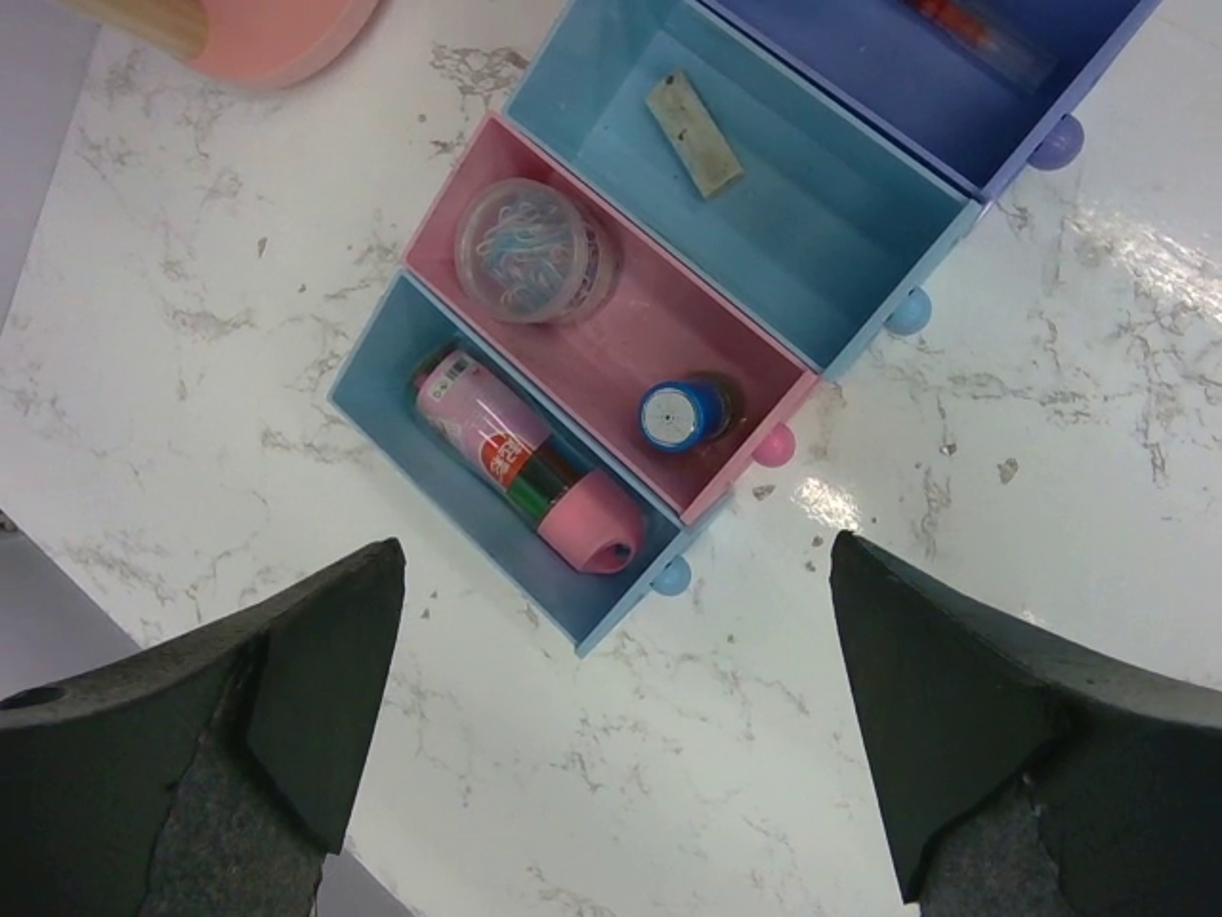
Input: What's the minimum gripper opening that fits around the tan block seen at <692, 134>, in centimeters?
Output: Best guess: 2.0 centimeters.
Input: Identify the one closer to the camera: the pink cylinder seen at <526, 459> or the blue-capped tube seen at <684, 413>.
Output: The closer one is the blue-capped tube.
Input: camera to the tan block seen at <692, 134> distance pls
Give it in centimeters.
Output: 32.6 centimeters or so.
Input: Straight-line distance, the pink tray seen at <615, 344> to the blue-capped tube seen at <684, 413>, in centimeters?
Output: Looks like 8.8 centimeters.
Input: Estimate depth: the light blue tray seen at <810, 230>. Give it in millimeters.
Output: Roughly 327 millimeters.
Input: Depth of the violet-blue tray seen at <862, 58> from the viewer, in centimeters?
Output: The violet-blue tray seen at <862, 58> sits about 31.2 centimeters away.
